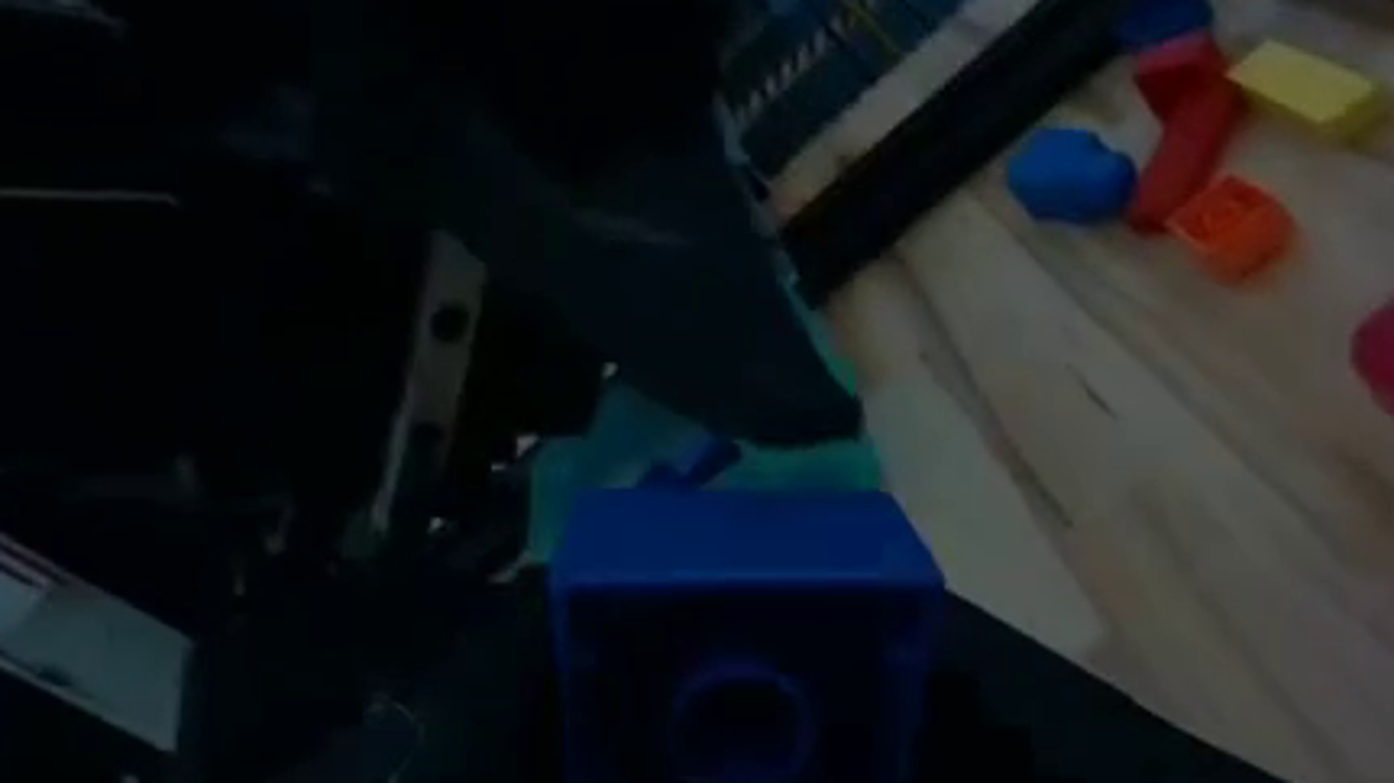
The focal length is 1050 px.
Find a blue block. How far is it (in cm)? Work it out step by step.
Location: (745, 603)
Edge pixels: (564, 694), (920, 694)
Size in the image = 920 - 564 = 356 px
True size ≈ 3.0 cm
Depth = focal length × true size / size in the image = 1050 × 3.0 / 356 = 8.8 cm
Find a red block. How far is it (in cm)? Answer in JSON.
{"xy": [1214, 108], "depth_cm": 46.6}
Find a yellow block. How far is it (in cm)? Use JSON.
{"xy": [1301, 85], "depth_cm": 43.4}
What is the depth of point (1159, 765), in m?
0.065
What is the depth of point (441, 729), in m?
0.070
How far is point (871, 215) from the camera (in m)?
0.612
